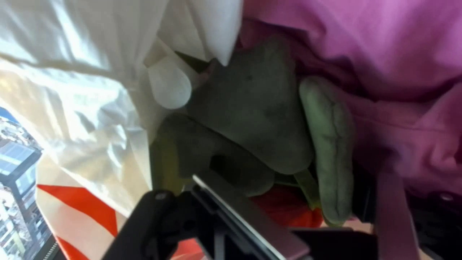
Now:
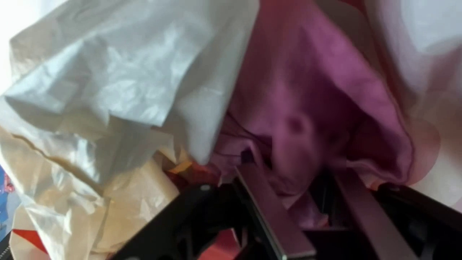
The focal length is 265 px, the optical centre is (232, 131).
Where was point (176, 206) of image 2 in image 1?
on the gripper
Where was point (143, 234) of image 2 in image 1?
on the gripper
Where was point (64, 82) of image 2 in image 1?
out of view
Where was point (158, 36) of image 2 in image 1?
out of view
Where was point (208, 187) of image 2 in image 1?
on the gripper
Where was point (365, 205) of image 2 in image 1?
on the gripper
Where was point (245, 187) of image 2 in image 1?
on the gripper
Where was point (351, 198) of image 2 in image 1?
on the gripper
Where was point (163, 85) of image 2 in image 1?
out of view
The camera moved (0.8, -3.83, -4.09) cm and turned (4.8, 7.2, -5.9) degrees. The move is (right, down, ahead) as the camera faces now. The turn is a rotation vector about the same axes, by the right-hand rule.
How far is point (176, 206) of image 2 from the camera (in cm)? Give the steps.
In image 1: it moves with the camera, so can't triangulate
Depth ≈ 10.1 cm
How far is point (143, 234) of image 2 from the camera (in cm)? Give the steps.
In image 1: it moves with the camera, so can't triangulate
Depth ≈ 8.5 cm
